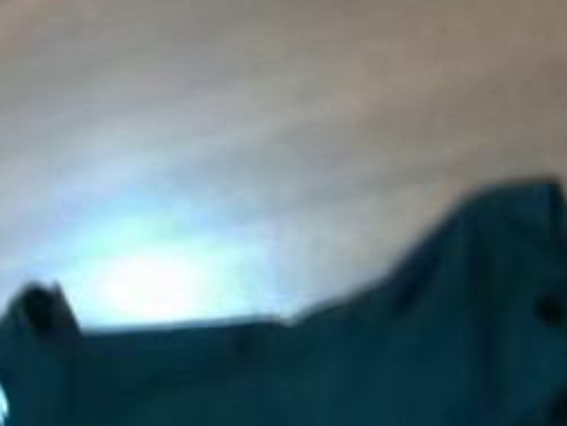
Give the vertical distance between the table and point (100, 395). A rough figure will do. approx. 0.02 m
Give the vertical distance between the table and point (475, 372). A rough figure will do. approx. 0.02 m
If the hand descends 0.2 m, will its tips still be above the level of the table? yes
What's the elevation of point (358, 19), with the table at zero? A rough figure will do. approx. 0.00 m
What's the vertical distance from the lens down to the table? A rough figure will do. approx. 0.40 m
